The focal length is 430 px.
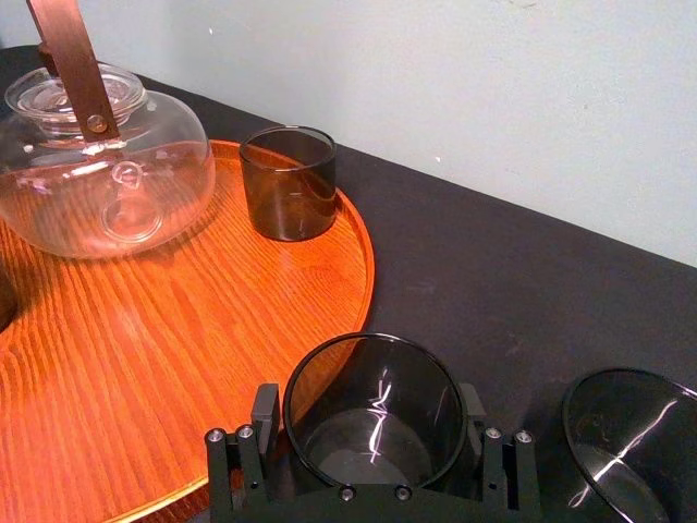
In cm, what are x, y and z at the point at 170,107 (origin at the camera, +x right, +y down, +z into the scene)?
(-12.8, -11.5, 30.3)

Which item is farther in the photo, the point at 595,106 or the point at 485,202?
the point at 485,202

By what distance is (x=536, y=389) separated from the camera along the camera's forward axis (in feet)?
0.73

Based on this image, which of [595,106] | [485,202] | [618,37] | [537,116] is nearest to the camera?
[618,37]

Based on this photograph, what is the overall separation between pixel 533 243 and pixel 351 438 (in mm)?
212

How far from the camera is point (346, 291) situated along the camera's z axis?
0.27 m

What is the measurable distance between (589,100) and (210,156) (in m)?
0.28

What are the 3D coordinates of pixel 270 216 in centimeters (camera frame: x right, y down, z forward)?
(-5.5, -3.6, 29.6)

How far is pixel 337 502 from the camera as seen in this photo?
120 mm

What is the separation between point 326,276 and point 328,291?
14mm

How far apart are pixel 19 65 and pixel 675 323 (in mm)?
831

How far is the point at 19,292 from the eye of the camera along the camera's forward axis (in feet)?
0.88

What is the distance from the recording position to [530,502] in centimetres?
13.4

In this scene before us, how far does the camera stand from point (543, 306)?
0.27 m

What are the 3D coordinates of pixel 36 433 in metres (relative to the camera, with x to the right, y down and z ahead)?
(-0.147, 0.077, 0.198)

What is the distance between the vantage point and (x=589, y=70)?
0.29 metres

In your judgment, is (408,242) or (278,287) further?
(408,242)

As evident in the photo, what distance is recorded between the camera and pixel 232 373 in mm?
226

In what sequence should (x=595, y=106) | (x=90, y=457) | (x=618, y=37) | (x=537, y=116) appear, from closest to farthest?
(x=90, y=457) < (x=618, y=37) < (x=595, y=106) < (x=537, y=116)

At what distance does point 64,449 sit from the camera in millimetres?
192

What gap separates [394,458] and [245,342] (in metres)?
0.10

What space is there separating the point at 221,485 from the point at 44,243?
22.7cm

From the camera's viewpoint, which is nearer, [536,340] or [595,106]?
[536,340]
